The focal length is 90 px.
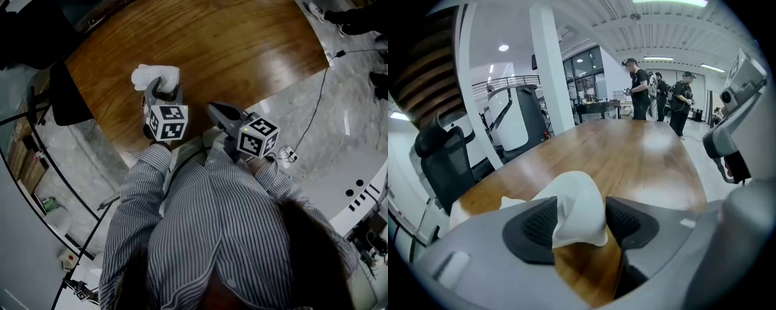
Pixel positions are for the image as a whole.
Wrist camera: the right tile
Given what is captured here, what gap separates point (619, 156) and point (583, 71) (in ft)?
23.953

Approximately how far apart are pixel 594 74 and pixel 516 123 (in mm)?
6163

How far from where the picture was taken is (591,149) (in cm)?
32.9

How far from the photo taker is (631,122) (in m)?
0.549

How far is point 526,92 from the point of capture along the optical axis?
1.024m

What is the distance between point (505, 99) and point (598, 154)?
4.463 feet

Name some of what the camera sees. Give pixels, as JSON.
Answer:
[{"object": "white pillar", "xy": [549, 66]}]

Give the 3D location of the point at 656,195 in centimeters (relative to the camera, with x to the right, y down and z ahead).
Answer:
(14.0, 7.9, 13.4)

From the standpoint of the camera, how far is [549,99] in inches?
39.50

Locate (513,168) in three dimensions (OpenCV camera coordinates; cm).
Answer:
(-27.1, 5.8, 30.9)

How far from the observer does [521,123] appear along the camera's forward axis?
3.564ft

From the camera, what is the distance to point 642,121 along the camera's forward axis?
527mm

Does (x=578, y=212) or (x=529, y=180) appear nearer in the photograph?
(x=578, y=212)

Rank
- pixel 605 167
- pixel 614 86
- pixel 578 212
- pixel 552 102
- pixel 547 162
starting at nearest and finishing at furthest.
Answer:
pixel 578 212, pixel 605 167, pixel 547 162, pixel 552 102, pixel 614 86

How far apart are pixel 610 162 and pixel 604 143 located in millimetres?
125

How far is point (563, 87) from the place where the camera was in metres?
0.979

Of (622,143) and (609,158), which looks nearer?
(609,158)

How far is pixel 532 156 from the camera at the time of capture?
36.6 cm
